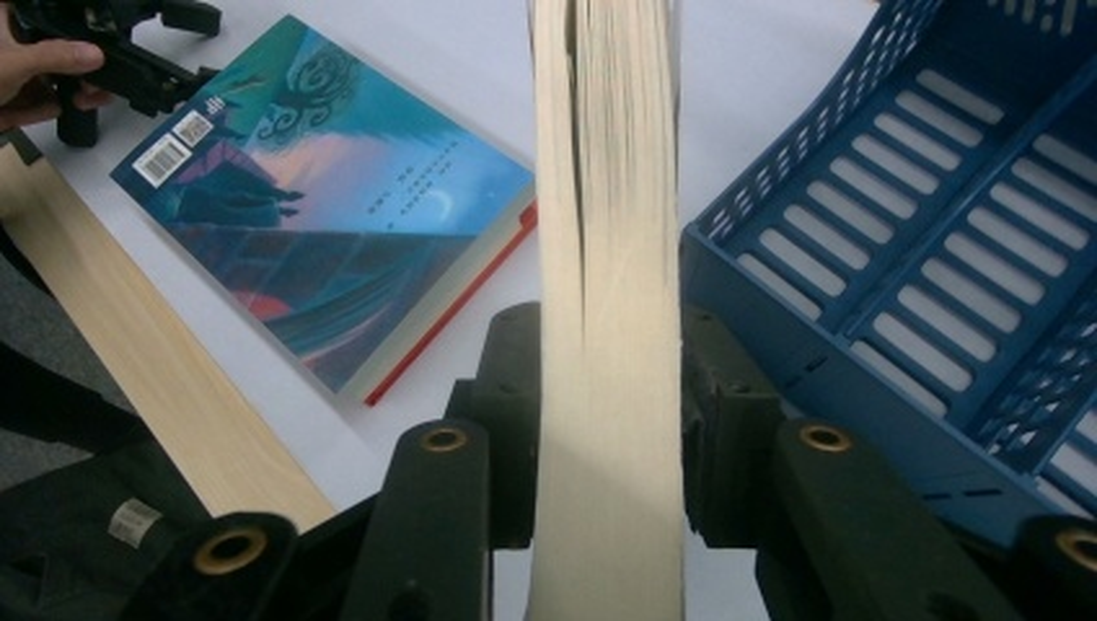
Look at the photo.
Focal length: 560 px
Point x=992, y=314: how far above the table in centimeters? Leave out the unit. 0.0
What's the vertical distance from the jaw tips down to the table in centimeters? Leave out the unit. 22.2
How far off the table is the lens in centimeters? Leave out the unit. 33.0
